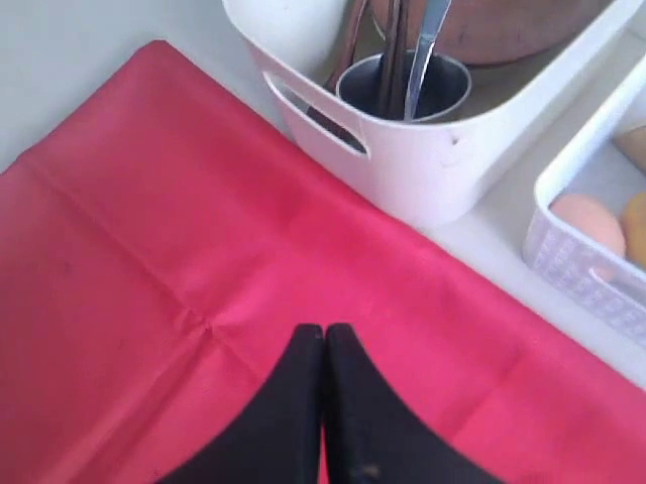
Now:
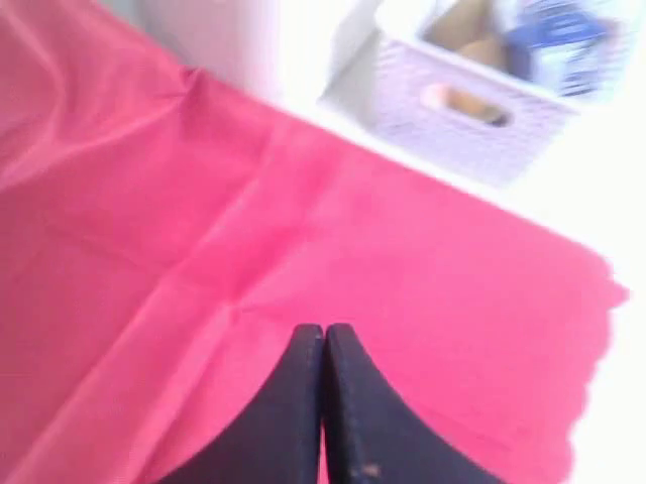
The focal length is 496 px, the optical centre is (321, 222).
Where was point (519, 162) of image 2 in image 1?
out of view
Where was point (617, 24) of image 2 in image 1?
out of view
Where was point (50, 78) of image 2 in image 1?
[215, 167]
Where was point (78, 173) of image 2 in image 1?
[225, 281]
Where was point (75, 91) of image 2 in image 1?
[234, 185]
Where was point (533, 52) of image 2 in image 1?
out of view
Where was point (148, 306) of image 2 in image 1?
hidden
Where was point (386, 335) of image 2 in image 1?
out of view
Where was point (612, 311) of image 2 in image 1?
out of view
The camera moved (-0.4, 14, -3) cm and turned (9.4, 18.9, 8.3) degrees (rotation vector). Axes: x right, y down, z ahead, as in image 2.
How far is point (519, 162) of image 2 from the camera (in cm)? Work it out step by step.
In image 1: out of view, so can't triangulate
Depth by eye: about 32.3 cm
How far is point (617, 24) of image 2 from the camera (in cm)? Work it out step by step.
In image 1: out of view, so can't triangulate
Depth by eye: about 33.5 cm
